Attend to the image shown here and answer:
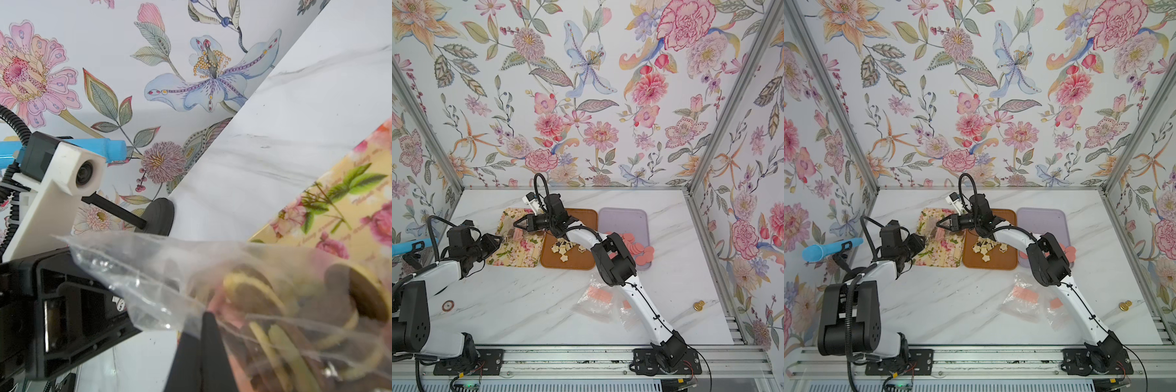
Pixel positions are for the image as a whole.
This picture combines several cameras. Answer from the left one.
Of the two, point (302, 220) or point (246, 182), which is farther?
point (246, 182)

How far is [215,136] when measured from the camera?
48.2 cm

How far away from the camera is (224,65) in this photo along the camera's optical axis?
0.42 m

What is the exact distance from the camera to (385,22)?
23.3cm

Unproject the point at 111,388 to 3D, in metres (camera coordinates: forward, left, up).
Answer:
(0.333, 0.108, -0.229)

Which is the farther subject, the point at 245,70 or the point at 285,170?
the point at 245,70

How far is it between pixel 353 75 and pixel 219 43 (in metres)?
0.23

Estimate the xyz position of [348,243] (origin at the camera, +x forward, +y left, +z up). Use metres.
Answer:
(0.171, -0.104, -0.030)

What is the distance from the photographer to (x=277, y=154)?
276 mm

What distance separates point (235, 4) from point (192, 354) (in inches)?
17.21

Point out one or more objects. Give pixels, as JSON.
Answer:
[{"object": "bag", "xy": [297, 322]}]

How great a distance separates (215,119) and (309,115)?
0.23 m

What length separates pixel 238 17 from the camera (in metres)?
0.38

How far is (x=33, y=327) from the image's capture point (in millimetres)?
144

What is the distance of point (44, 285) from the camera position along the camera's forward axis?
5.65 inches

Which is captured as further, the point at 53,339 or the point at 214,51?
the point at 214,51

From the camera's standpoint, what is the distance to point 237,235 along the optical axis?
10.59 inches

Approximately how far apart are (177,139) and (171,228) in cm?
16.6
